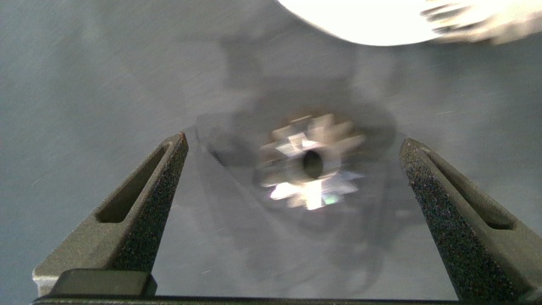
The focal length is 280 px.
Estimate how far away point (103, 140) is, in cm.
14.3
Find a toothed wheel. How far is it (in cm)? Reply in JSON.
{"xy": [301, 169], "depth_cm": 12.5}
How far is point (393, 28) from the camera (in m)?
0.116
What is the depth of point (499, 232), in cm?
7.5
